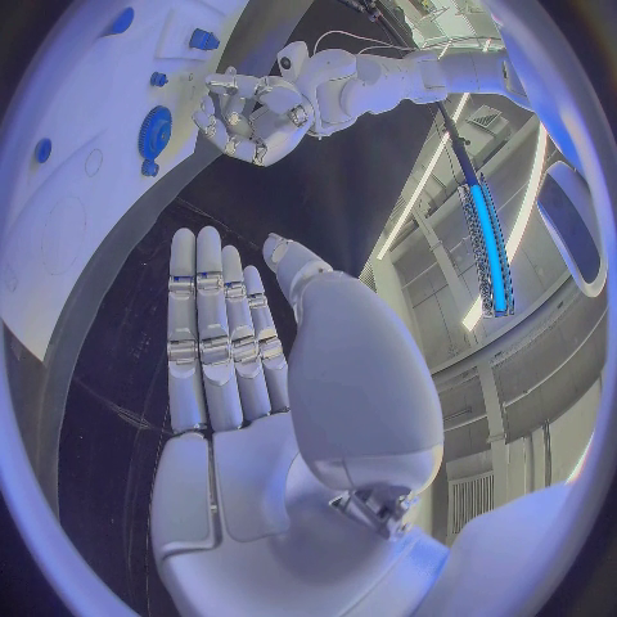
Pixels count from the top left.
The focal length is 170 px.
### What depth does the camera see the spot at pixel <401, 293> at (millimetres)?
Estimated at 2687 mm.

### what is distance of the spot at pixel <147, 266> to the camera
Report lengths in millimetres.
That's 566 mm.

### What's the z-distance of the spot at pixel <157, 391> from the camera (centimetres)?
It's 51.3 cm away.

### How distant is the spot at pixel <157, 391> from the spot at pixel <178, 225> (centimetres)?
That's roughly 62.8 cm.

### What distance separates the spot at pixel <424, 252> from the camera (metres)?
2.415 m.

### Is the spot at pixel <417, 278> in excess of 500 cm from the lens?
no

